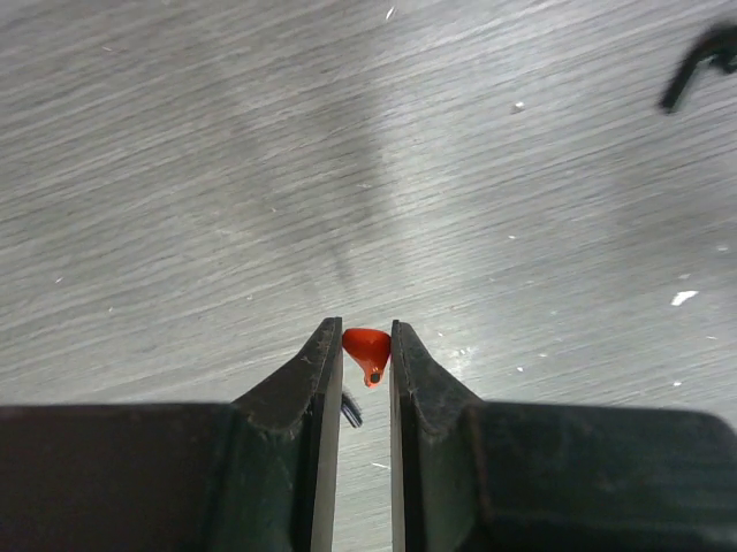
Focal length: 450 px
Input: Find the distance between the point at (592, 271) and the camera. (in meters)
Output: 0.199m.
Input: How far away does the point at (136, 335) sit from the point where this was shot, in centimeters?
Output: 19.7cm.
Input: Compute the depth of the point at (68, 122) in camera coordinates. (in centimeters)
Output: 14.7cm.
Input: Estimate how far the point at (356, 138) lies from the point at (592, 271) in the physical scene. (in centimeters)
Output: 12.0cm.
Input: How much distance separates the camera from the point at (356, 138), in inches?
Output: 6.2in.
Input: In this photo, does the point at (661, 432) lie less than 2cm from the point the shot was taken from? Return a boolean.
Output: False
